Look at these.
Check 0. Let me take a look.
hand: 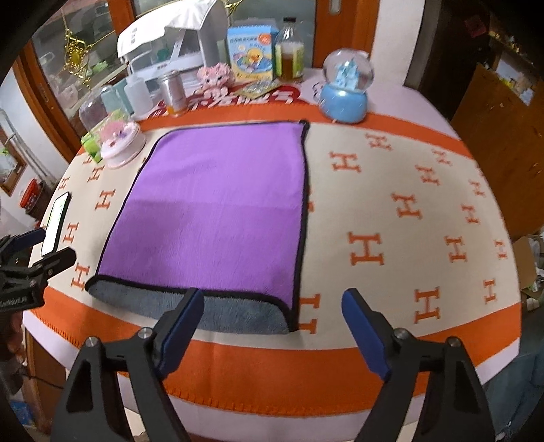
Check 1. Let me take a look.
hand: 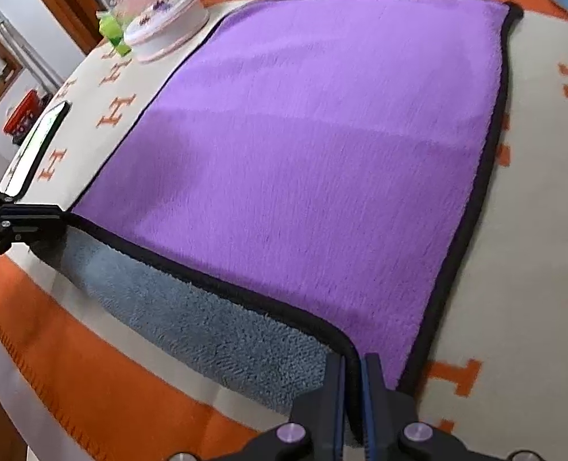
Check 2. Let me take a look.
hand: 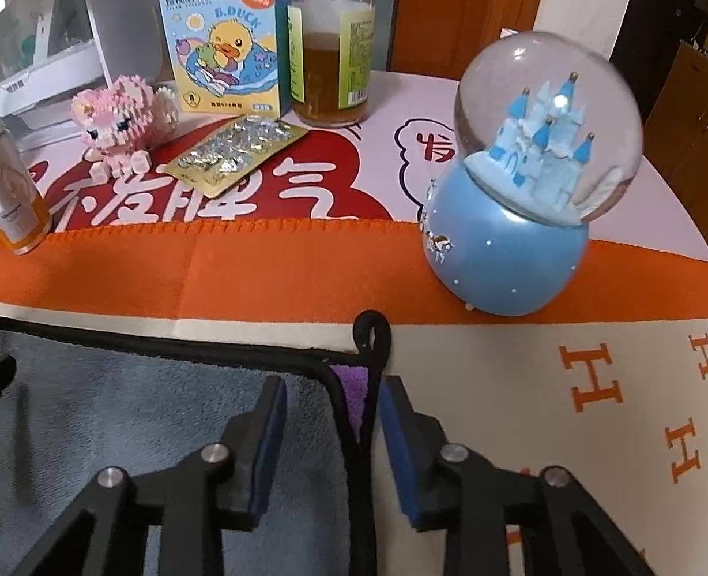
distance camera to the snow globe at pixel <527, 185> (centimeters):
15.2
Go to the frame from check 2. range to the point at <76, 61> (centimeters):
21.4
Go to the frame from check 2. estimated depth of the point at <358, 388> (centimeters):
15.9
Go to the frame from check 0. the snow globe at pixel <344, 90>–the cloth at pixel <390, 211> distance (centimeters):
23.7
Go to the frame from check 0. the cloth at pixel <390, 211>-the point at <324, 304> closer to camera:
point at <324, 304>
